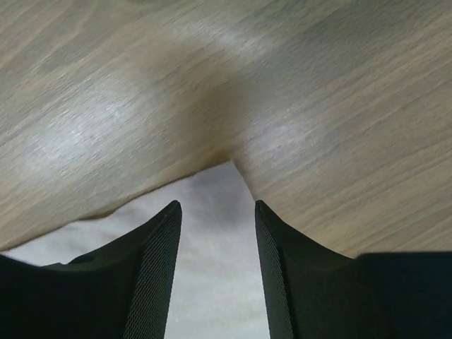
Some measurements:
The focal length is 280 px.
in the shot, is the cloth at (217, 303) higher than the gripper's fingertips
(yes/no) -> No
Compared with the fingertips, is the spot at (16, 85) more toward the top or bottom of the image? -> Top
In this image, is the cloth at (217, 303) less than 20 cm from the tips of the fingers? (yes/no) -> Yes
